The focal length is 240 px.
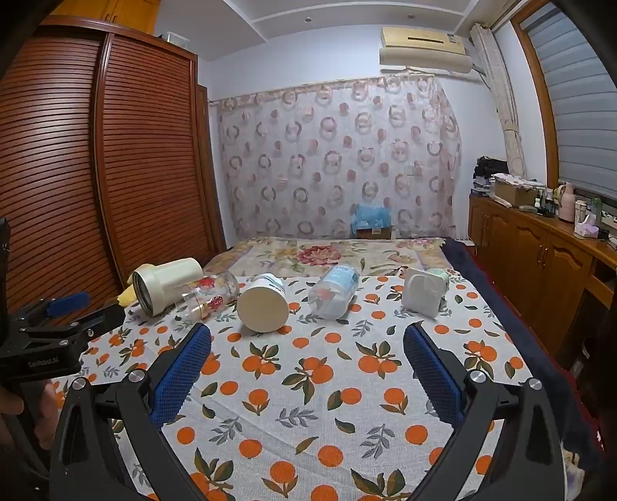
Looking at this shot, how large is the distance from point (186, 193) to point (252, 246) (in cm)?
53.1

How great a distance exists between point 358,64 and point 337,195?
1342mm

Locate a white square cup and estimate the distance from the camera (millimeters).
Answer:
[424,291], 307 millimeters

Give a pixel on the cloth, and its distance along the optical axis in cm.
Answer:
(309, 405), 20.0 cm

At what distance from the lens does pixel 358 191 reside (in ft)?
6.821

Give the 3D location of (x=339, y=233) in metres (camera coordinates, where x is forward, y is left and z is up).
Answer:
(2.256, -0.308, 0.248)

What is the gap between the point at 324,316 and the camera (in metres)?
0.335

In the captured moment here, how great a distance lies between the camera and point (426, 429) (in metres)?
0.150

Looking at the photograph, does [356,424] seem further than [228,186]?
No

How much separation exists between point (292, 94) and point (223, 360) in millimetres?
2300

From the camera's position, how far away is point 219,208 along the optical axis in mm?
2259

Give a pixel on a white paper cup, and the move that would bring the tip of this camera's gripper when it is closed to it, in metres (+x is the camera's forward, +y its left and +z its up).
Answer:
(264, 303), offset (0.178, 0.057, -0.021)

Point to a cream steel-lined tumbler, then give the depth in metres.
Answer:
(166, 283), 0.371 metres

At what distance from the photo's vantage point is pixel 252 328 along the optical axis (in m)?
0.316

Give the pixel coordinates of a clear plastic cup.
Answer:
[334,291]

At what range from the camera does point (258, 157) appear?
212.9 centimetres

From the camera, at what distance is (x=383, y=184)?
6.566 ft

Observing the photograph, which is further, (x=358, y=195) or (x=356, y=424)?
(x=358, y=195)

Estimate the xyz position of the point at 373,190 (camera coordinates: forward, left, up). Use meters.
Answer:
(2.045, -0.606, 0.629)

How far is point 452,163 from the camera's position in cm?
173.2

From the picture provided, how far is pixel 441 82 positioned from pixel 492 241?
1.518 m

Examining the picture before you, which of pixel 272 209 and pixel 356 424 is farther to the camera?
pixel 272 209
